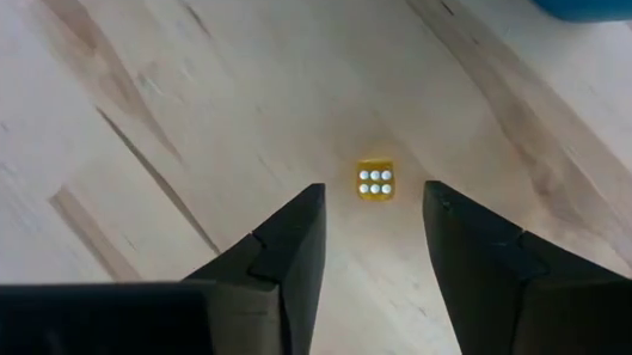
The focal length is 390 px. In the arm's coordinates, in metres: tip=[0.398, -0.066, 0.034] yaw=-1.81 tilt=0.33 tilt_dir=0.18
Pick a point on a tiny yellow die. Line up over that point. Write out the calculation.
Tiny yellow die: at (375, 178)
Where the gripper would land: (387, 186)
Offset right in the image ≈ -0.005 m
Offset up in the image ≈ 0.002 m
Image right, in the arm's axes = (cos(yaw), sin(yaw)) = (cos(-1.81), sin(-1.81)) = (-0.237, -0.972)
Image up, in the arm's axes = (-sin(yaw), cos(yaw)) = (0.972, -0.237)
Move = offset right × image right + offset up × image up = -0.005 × (-0.237, -0.972) + 0.002 × (0.972, -0.237) = (0.003, 0.004) m
Goal = tip + move = (0.398, -0.066) + (0.003, 0.004) = (0.401, -0.062) m
Distance to move = √(0.003² + 0.004²) = 0.005 m
Already lined up (within 0.02 m)? 0.005 < 0.02, so yes
